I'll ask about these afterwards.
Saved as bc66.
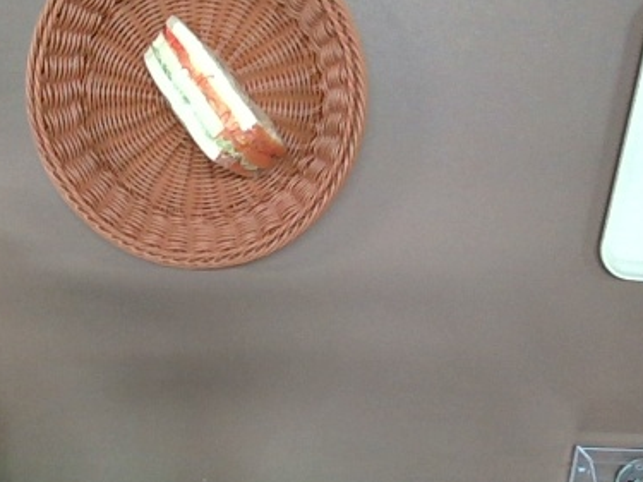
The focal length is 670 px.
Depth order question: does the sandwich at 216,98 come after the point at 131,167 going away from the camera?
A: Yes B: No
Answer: B
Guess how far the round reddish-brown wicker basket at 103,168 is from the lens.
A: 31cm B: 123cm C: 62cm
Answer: C
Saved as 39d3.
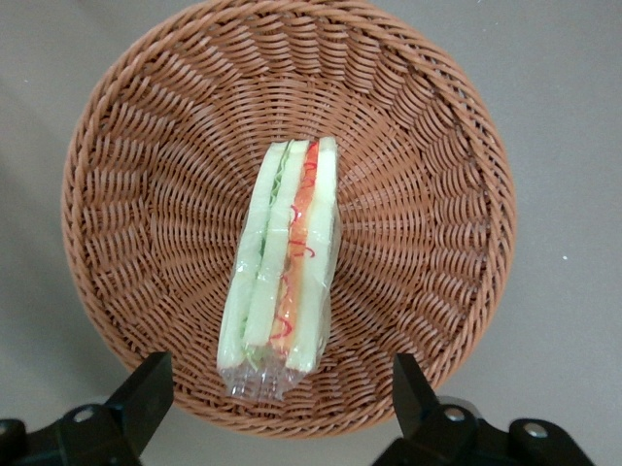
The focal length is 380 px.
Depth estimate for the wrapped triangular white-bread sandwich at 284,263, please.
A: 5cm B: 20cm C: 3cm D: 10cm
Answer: B
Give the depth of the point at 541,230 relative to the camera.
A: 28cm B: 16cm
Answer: A
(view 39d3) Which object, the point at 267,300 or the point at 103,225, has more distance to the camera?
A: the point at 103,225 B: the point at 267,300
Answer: A
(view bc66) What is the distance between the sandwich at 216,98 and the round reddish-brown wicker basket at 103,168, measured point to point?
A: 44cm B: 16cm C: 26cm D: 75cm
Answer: B
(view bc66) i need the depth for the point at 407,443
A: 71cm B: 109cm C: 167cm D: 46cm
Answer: A
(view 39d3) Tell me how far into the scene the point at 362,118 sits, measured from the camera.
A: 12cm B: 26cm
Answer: B
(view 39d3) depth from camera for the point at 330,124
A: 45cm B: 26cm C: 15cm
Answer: B
